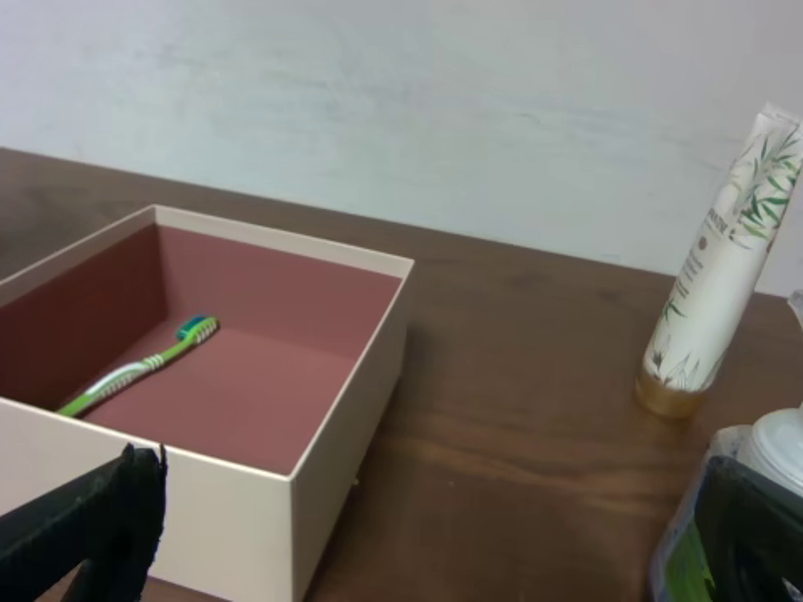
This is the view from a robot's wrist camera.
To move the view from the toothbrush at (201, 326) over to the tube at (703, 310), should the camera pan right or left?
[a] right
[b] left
a
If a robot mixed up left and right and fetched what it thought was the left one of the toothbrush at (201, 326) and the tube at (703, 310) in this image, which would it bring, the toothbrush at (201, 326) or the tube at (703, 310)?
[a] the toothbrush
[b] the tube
b
